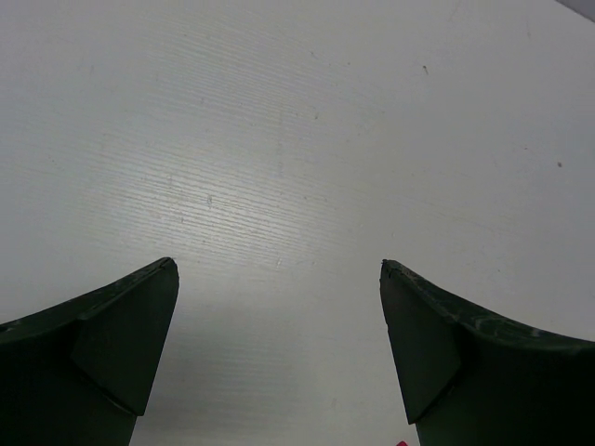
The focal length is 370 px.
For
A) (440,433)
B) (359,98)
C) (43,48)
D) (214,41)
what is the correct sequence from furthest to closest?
1. (359,98)
2. (214,41)
3. (43,48)
4. (440,433)

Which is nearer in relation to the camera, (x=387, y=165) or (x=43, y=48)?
(x=43, y=48)

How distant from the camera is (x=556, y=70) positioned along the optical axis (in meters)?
0.440

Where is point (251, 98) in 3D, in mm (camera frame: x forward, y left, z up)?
(302, 32, 106)

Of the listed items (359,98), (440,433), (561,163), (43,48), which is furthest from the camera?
(561,163)

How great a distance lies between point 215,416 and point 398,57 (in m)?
0.359

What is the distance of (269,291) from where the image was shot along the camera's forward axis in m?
0.289

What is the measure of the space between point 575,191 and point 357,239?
304mm

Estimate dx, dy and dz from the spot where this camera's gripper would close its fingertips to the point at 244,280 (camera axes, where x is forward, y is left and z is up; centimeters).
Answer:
(13.3, 3.1, -2.5)

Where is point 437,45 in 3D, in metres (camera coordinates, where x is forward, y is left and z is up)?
(0.378, -0.154, 0.190)

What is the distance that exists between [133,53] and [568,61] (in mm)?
503

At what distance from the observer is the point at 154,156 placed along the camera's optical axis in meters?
0.271

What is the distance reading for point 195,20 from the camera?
0.293 m

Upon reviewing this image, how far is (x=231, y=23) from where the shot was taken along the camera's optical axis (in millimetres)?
303

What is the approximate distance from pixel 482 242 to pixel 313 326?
20.2 cm

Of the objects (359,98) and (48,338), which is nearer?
(48,338)

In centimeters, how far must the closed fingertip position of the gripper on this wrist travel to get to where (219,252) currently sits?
13.8

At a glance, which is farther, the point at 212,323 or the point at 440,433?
the point at 212,323

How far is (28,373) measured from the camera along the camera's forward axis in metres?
0.065

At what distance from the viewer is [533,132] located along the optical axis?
1.357 feet

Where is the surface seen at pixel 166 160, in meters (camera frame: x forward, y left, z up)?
(0.273, 0.093, 0.050)

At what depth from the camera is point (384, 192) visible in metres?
0.335

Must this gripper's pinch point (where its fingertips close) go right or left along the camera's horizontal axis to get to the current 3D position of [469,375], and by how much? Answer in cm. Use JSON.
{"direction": "right", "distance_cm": 4.3}

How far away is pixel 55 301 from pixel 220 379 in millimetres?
126

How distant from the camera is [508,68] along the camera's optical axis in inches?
16.20

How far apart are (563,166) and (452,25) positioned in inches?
8.30

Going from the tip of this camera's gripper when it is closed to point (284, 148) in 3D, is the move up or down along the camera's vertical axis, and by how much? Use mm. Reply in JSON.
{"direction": "up", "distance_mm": 82}
